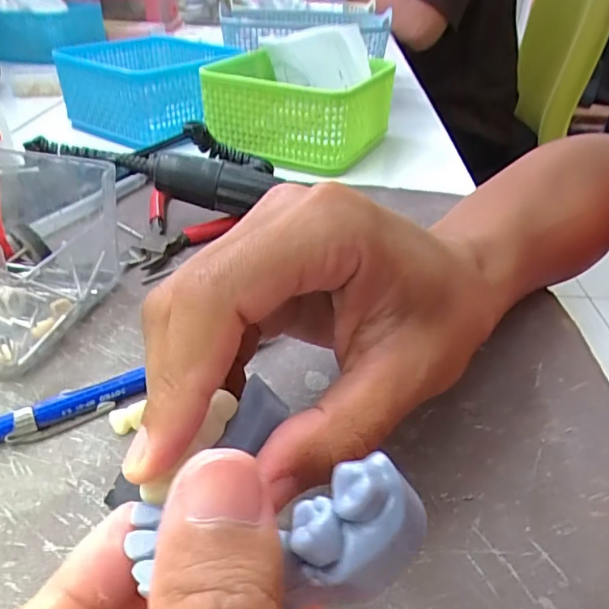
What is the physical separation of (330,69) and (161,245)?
27.2 centimetres

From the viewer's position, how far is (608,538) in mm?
171

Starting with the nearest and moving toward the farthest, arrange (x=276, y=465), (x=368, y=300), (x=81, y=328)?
(x=276, y=465), (x=368, y=300), (x=81, y=328)

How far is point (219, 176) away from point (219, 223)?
2.9 centimetres

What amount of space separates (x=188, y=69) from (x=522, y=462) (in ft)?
1.236

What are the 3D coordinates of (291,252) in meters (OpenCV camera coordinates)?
(-0.003, -0.013, 0.133)

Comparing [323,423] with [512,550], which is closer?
[323,423]

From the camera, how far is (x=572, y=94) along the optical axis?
1.148 metres

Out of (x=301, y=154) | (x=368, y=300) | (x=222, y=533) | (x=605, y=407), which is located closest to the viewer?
(x=222, y=533)

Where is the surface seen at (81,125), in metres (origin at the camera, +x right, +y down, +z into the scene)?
(-0.197, -0.159, 0.476)

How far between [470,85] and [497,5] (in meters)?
0.151

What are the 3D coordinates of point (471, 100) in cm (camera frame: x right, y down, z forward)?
(34.4, -42.0, 110.8)

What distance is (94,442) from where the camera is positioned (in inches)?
7.71

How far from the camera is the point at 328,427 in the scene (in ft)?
0.446

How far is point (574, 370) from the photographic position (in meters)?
0.236

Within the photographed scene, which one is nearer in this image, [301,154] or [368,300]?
[368,300]

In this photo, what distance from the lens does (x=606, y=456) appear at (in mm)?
197

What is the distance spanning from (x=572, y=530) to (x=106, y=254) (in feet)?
0.769

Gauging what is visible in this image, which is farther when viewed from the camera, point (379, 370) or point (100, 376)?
point (100, 376)

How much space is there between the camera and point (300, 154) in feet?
1.360

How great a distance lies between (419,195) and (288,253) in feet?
0.918

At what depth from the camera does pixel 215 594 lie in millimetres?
79

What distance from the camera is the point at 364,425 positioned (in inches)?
5.51
